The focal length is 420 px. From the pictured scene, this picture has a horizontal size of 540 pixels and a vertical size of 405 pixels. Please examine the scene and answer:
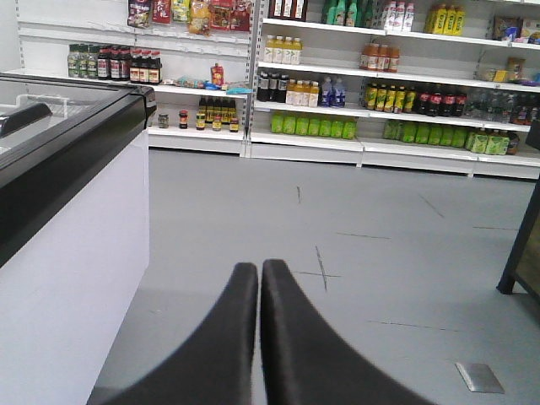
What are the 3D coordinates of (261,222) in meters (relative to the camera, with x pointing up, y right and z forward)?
(-0.194, 0.012, 2.215)

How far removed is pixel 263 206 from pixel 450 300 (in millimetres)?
1080

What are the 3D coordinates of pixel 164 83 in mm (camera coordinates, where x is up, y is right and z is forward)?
(768, -713, 3149)

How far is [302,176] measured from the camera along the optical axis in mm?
2924

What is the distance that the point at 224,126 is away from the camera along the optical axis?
330.1 cm

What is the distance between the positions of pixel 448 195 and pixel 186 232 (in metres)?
1.84

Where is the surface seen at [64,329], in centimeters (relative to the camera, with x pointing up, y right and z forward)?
(-21.4, -29.1, 62.8)

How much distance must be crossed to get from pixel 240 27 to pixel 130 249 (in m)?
2.62

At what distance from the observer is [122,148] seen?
0.81 m

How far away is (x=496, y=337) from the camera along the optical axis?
1534mm

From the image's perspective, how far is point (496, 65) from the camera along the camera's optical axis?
10.999ft

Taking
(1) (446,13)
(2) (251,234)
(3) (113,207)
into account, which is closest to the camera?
(3) (113,207)

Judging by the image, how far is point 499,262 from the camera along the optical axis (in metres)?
2.06

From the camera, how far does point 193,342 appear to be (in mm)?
92

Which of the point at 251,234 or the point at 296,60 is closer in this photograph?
the point at 251,234

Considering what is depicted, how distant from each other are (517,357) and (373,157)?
77.21 inches

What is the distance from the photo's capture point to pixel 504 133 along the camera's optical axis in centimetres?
332.5

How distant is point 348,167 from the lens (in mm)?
3201

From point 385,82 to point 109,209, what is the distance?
116.71 inches

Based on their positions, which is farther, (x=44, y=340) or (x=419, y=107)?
(x=419, y=107)

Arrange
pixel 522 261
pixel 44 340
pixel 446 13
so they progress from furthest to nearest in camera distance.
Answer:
pixel 446 13, pixel 522 261, pixel 44 340

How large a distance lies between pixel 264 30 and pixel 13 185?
9.998ft

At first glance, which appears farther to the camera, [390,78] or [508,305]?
[390,78]
